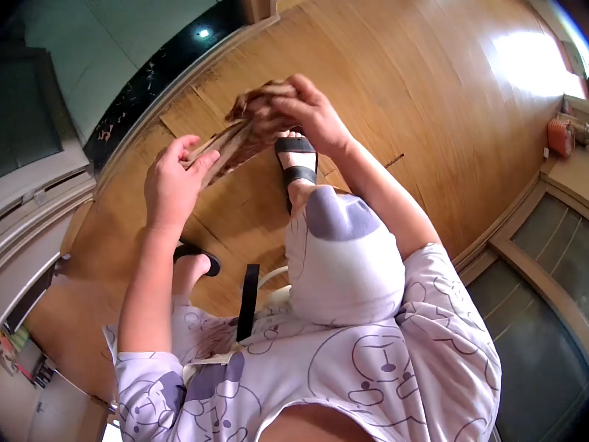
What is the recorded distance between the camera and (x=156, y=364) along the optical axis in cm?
21.3

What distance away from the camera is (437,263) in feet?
0.835

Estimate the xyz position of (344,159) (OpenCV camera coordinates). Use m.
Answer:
(0.066, -0.082, 0.290)

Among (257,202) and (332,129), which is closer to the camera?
(332,129)

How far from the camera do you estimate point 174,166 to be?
233 mm

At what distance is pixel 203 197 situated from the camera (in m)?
0.656

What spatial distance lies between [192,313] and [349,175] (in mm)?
453

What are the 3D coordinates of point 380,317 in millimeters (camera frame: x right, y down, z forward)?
(93, 103, 216)

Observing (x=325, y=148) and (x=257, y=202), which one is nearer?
(x=325, y=148)

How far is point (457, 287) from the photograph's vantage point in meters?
0.218

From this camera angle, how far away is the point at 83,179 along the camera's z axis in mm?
524

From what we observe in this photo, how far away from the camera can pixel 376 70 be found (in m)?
0.538

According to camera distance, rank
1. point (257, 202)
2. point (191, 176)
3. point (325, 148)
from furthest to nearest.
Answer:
point (257, 202) → point (325, 148) → point (191, 176)

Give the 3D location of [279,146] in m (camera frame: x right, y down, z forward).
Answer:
(-0.037, -0.195, 0.569)

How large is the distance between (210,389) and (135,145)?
679 mm

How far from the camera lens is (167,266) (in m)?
0.245

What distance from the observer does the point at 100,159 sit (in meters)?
0.529

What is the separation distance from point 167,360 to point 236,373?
0.354ft

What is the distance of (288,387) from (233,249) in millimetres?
570

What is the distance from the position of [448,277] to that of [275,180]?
526 mm

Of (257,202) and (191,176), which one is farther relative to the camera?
(257,202)

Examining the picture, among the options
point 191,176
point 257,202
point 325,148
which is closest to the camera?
point 191,176

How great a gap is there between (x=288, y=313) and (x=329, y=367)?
18.4 cm
